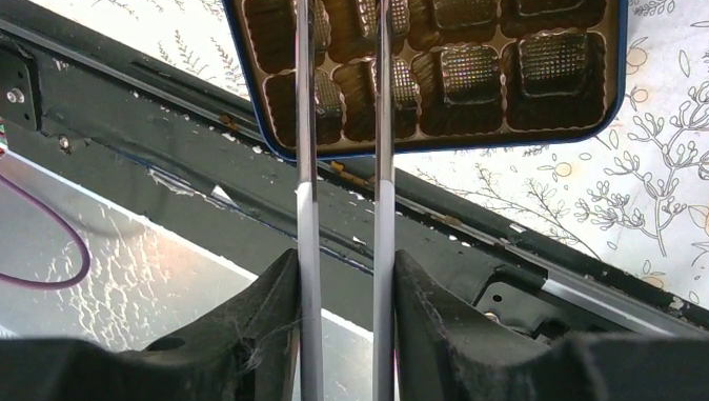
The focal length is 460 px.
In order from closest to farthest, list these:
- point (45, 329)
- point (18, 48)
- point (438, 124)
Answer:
point (438, 124) < point (18, 48) < point (45, 329)

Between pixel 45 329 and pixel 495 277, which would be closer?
pixel 495 277

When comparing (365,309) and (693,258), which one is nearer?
(693,258)

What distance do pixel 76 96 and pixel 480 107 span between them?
34.0cm

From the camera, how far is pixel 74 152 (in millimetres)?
415

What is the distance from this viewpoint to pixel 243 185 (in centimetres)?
36.3

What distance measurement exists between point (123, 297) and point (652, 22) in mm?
526

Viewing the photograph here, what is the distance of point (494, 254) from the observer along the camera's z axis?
31.4 centimetres

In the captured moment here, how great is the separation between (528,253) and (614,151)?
89 mm

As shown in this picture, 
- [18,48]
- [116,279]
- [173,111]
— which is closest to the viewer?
[173,111]

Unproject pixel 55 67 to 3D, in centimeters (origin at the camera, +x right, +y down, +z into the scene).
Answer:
(-25.3, -11.2, 37.8)

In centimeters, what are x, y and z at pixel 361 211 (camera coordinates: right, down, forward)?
(0.5, 0.8, 33.5)

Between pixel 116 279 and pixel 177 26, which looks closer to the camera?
pixel 177 26

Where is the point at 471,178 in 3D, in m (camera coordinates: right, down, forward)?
(0.075, -0.014, 0.293)

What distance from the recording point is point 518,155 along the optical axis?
27.6 centimetres

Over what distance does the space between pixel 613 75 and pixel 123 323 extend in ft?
1.775

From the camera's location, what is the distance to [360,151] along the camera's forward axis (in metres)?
0.249

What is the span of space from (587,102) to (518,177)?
0.082m

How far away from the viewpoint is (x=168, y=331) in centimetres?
49.6

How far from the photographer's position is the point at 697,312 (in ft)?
0.943

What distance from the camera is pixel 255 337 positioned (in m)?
0.077

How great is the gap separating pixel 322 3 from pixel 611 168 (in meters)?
0.186

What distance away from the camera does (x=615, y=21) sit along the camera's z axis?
18.2 cm
